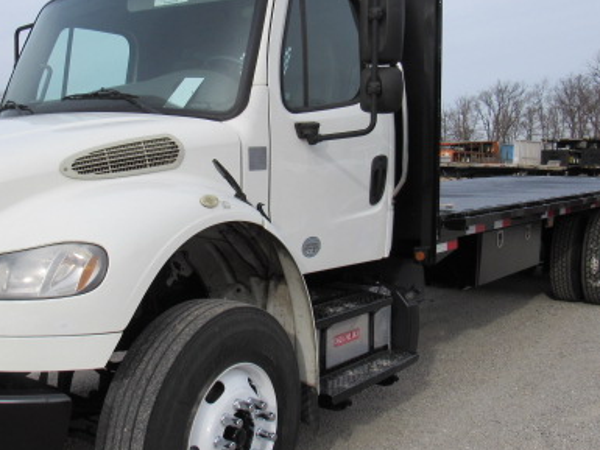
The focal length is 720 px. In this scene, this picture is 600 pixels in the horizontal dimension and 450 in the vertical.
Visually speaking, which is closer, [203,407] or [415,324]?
[203,407]

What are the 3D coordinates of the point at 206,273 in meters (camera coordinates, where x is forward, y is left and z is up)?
(3.30, 0.43, -0.22)

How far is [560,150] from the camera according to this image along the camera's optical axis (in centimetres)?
3240

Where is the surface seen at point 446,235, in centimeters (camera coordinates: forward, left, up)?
(458, -91, -7)

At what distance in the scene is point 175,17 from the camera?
3331mm

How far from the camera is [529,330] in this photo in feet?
22.0

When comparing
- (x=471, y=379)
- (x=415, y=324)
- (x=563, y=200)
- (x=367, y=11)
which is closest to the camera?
(x=367, y=11)

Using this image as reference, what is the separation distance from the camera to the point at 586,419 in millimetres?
4456

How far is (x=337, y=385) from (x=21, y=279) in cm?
178

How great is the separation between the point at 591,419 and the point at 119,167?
131 inches

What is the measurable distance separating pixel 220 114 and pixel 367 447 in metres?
2.03

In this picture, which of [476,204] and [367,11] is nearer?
[367,11]

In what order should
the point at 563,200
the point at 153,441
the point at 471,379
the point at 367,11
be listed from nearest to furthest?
the point at 153,441, the point at 367,11, the point at 471,379, the point at 563,200

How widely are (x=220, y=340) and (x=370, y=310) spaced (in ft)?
4.59

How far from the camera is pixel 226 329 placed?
104 inches

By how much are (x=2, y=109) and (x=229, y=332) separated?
188 centimetres

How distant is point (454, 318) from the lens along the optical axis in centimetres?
718

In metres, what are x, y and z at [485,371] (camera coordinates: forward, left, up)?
(5.45, -1.37, -1.09)

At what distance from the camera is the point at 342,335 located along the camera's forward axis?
12.0ft

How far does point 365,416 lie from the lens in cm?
442

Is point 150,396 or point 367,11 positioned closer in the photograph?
point 150,396

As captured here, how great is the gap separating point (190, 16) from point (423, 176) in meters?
1.66

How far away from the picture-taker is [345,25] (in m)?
3.76
